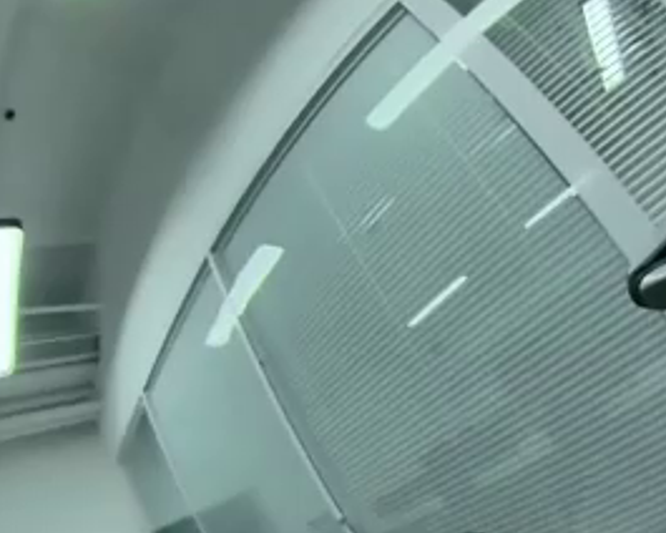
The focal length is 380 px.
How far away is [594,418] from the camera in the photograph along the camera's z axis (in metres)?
0.661

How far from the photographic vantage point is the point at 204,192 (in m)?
1.827

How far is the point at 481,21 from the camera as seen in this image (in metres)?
0.947

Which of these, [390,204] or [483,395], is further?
[390,204]

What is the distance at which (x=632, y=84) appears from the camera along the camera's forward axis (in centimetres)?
66.8

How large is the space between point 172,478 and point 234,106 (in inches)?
81.34

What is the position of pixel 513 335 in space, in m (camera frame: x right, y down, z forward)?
(0.425, 0.157, 0.824)

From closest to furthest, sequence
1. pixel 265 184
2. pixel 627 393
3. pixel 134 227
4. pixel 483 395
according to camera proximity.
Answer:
pixel 627 393, pixel 483 395, pixel 265 184, pixel 134 227

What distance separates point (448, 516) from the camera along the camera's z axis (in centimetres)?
90.6

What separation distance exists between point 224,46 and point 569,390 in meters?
1.985

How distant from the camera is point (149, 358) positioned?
2.263m

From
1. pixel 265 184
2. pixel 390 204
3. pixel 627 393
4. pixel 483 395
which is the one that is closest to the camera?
pixel 627 393

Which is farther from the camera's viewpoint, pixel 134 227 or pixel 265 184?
pixel 134 227

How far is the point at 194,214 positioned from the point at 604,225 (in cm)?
170.6

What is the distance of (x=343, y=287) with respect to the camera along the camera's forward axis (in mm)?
1223

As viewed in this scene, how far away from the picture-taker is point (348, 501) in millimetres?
1182

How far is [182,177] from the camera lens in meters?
1.995

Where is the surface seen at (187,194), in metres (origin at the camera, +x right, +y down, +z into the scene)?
(-0.705, -0.350, 1.946)

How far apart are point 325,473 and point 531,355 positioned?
877 millimetres

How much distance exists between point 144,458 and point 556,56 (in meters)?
3.116

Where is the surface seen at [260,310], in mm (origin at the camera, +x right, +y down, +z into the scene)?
(-282, 163, 1521)

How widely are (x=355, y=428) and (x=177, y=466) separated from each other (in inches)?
59.56

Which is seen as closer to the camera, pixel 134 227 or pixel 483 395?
pixel 483 395
